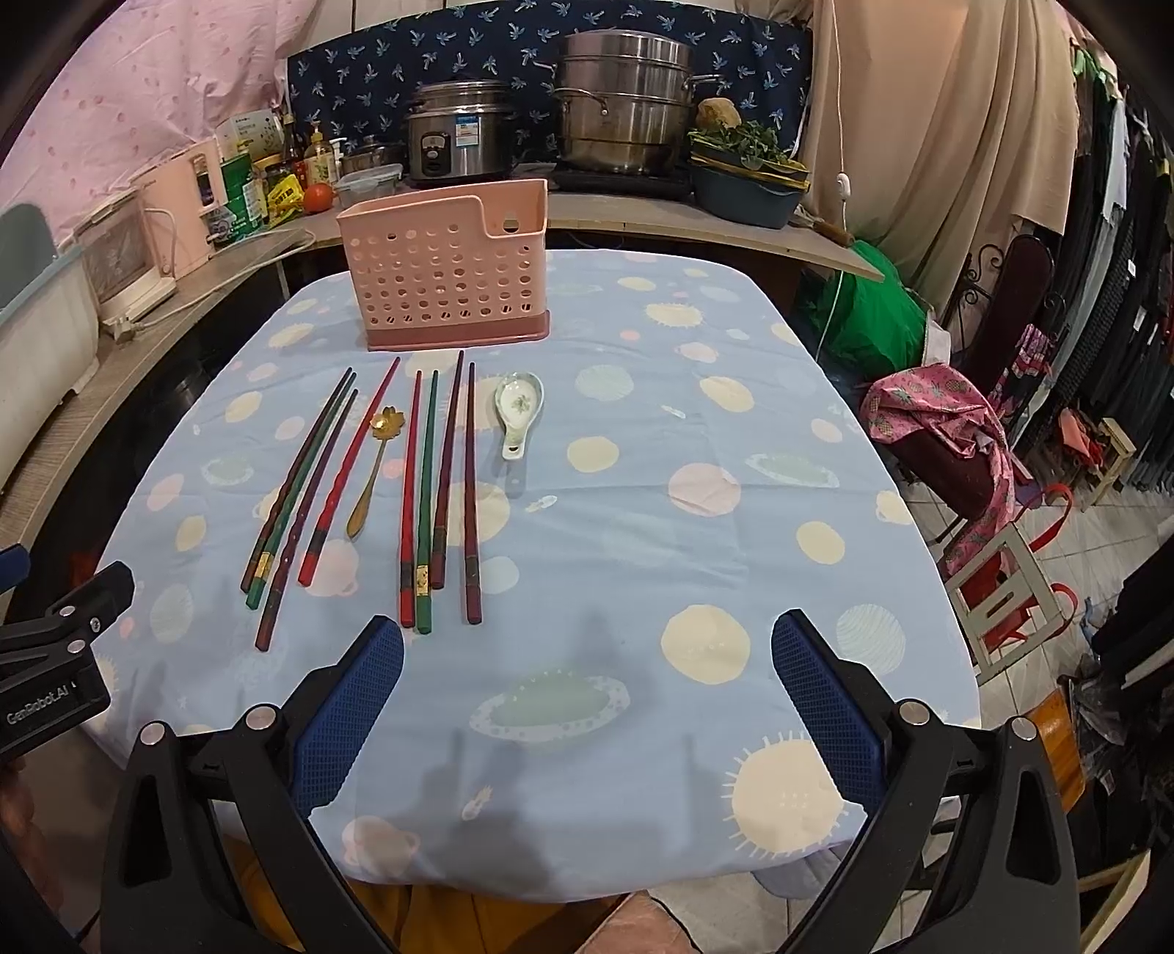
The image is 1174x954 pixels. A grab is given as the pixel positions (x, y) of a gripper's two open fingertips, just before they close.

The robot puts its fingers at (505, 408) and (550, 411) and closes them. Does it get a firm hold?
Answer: No

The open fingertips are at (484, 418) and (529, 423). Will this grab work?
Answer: No

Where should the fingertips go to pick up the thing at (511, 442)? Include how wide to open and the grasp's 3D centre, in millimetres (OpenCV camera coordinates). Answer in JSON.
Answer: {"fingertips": [[492, 437], [541, 441]], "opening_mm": 36, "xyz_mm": [-51, -37, 311]}

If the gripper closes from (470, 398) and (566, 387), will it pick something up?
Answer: Yes

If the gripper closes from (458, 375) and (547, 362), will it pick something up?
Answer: No

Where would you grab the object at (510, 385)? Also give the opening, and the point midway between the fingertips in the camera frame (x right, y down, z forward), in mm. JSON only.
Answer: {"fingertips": [[482, 407], [557, 399]], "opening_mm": 57, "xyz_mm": [-54, -68, 340]}

